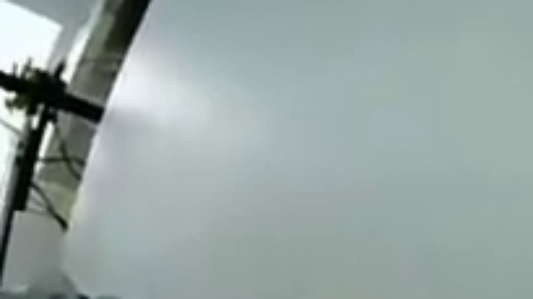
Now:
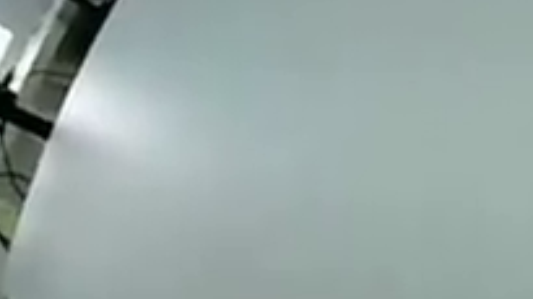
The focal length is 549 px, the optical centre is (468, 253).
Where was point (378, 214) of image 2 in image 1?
[385, 169]
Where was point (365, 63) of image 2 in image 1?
[377, 30]
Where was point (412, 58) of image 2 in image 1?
[417, 22]
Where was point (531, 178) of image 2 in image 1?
[519, 127]
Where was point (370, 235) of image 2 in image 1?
[378, 189]
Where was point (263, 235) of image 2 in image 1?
[288, 195]
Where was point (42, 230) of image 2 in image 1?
[95, 207]
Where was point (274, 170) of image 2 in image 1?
[297, 135]
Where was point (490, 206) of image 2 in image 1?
[482, 156]
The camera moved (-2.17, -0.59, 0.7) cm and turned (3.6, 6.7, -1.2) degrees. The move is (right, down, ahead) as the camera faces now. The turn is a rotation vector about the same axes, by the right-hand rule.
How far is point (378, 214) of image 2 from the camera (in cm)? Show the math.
Same point in image 1: (385, 169)
Lens distortion: small
With the camera's turn undone = (385, 169) rotated by (-3.6, -6.7, 1.2) degrees = (320, 200)
Parallax in x = 320 - 378 = -58 px
Pixels from centre = 320 - 468 = -148 px
Depth = (focal length * move right - pixels from centre * move ahead) / parallax = (549 * (-2.17) - (-148) * 0.7) / (-58) = (-1191.33 - (-103.6)) / (-58) = -1087.73 / (-58) = 18.8 cm
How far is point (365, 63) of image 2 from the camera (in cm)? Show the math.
Same point in image 1: (377, 30)
Lens distortion: too large to triangulate
Estimated depth: about 22.3 cm
